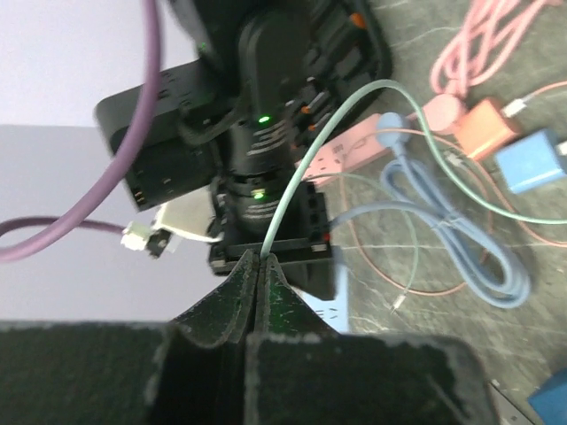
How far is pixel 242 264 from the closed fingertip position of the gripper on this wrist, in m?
0.025

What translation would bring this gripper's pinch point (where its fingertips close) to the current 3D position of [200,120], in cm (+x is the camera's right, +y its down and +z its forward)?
(-3.9, -7.0, 6.7)

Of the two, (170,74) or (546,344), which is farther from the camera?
(546,344)

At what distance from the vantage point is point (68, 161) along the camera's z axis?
732 mm

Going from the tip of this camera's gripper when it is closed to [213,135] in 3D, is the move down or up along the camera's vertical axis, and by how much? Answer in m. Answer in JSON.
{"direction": "up", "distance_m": 0.063}

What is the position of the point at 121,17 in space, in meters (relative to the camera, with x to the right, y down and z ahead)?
(-0.252, -0.304, 0.590)

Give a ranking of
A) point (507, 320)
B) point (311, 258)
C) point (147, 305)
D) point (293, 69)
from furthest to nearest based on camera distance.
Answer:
point (147, 305)
point (507, 320)
point (311, 258)
point (293, 69)

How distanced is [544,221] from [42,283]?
2.265ft

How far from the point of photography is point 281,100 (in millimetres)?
214

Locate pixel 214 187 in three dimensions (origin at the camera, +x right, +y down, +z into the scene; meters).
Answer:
(-0.052, -0.019, 0.291)

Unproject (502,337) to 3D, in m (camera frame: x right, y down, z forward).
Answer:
(0.216, 0.124, 0.376)

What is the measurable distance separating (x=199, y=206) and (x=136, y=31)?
452 mm

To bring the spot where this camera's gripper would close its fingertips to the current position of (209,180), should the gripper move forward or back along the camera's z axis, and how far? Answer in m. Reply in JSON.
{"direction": "forward", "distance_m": 0.098}

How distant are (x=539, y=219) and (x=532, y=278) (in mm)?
56

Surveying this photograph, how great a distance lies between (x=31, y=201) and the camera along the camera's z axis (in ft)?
2.176

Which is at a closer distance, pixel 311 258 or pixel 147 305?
pixel 311 258

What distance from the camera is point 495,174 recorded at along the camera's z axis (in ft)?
1.203

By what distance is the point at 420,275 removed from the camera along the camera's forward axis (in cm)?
44.4

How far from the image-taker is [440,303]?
42.7 centimetres

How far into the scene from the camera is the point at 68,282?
637mm

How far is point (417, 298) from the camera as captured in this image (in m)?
0.450

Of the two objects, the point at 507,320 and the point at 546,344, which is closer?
the point at 546,344

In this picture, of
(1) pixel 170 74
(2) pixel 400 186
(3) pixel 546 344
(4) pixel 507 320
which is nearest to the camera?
(1) pixel 170 74

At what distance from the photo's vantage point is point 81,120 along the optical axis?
76.1cm

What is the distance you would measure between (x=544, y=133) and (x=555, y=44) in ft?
0.253

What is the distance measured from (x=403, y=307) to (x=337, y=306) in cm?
13.1

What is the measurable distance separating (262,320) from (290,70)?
0.156m
